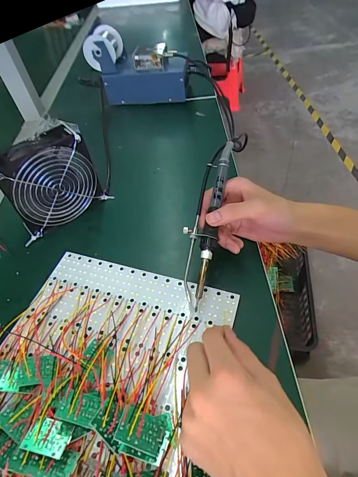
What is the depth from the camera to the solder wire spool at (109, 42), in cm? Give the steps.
Edges: (117, 31), (88, 64)
Actual size across the view: about 9.1 cm
Size in pixels = sqrt((117 - 88)^2 + (64 - 31)^2) = 44 px
Focal length: about 290 px
Depth = focal length * actual size / size in pixels = 290 * 9.1 / 44 = 60.0 cm
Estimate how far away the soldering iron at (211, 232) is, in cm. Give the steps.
Edges: (226, 143), (197, 310)
Actual size across the view: about 20.6 cm
Size in pixels = sqrt((226 - 197)^2 + (310 - 143)^2) = 169 px
Depth = focal length * actual size / size in pixels = 290 * 20.6 / 169 = 35.3 cm
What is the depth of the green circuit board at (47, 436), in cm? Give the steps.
Edges: (27, 431), (68, 444)
Actual size across the view: about 3.6 cm
Size in pixels = sqrt((68 - 27)^2 + (444 - 431)^2) = 43 px
Depth = focal length * actual size / size in pixels = 290 * 3.6 / 43 = 24.3 cm
